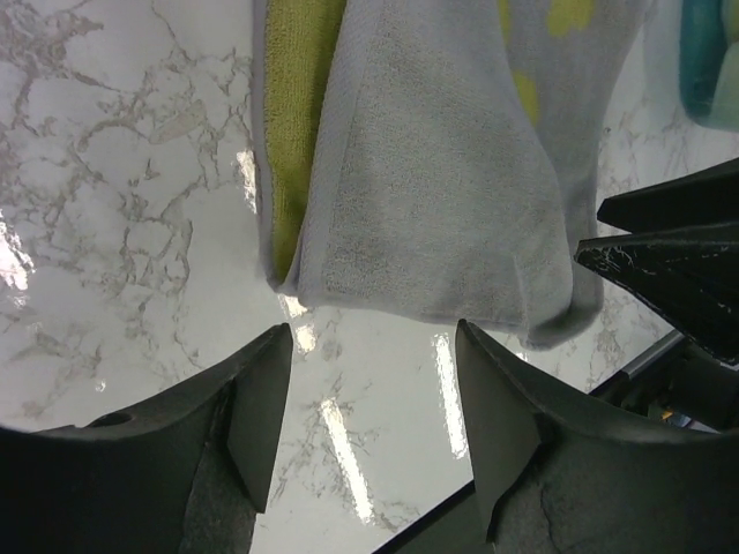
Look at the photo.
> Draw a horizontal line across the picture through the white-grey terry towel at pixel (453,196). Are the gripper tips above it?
No.
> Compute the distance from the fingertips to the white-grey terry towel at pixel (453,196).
Approximately 13 centimetres.
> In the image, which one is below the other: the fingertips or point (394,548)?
Point (394,548).
